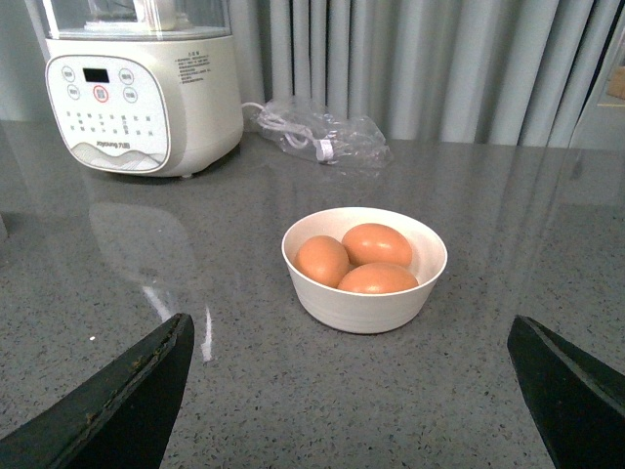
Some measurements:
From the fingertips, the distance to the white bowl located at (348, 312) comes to 15.3 cm.
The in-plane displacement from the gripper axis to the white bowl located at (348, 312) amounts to 1.4 cm to the right and 9.6 cm down.
